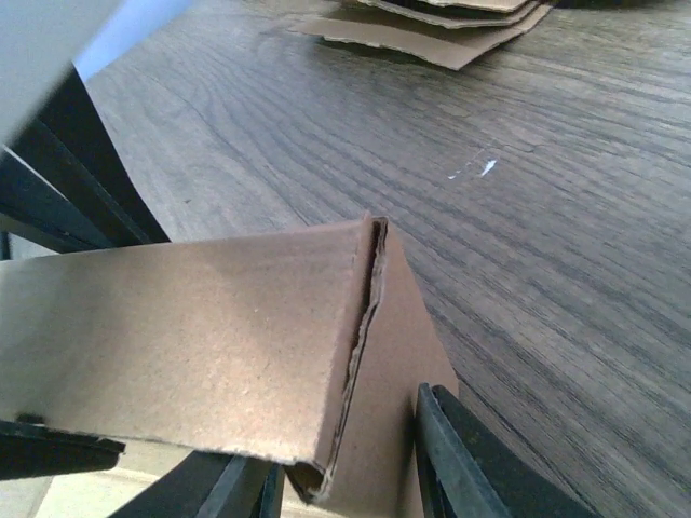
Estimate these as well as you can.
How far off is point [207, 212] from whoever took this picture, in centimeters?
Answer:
26.6 cm.
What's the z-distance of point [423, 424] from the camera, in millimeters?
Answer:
85 mm.
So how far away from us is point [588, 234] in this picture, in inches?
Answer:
6.5 in.
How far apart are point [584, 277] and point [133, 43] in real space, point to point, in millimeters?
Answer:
601 mm.
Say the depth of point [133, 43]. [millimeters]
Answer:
541 mm.
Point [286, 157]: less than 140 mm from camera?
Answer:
No.
